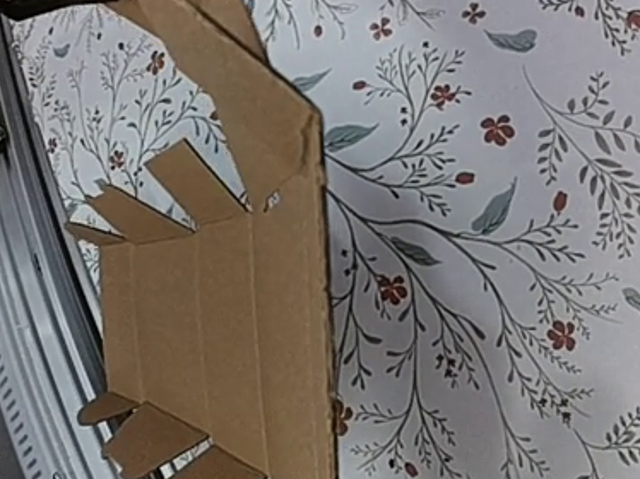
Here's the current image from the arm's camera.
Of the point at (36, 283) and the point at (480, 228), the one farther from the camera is the point at (36, 283).
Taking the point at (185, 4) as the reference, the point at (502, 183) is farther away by 136 millimeters.
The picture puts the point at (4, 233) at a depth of 477 millimeters.
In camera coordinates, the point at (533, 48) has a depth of 273 millimeters.
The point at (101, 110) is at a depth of 427 millimeters.
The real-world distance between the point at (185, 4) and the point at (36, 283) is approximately 376 millimeters.
